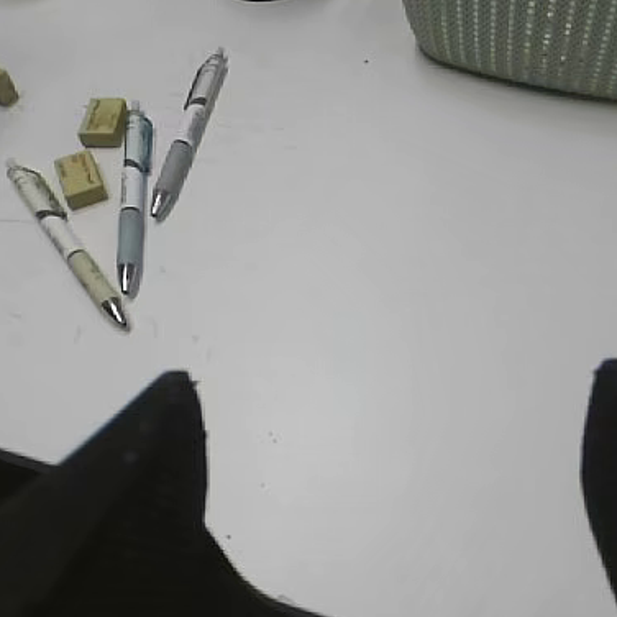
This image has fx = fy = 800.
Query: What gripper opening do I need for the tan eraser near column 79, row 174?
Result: 2.3 centimetres
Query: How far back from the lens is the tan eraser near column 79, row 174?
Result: 45.4 centimetres
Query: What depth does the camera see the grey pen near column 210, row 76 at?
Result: 51.3 centimetres
